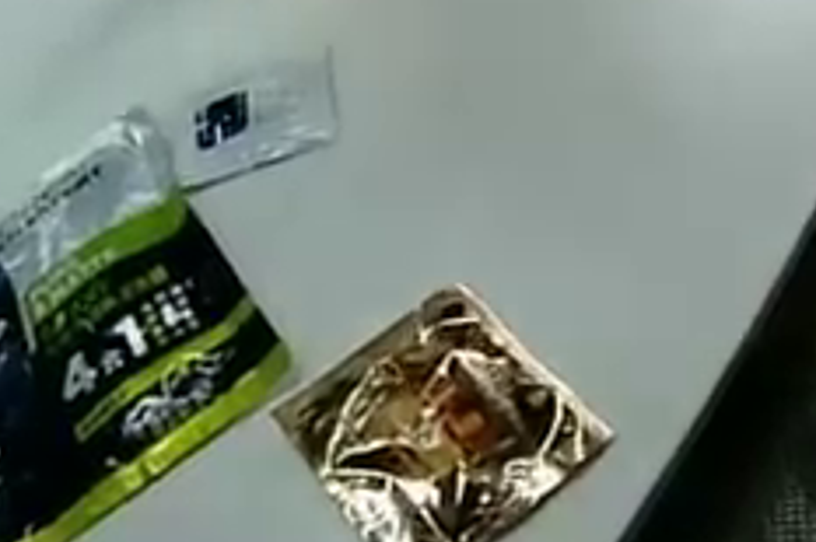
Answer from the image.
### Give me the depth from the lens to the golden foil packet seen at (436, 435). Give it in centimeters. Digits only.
17.8

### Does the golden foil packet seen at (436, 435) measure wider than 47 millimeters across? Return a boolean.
true

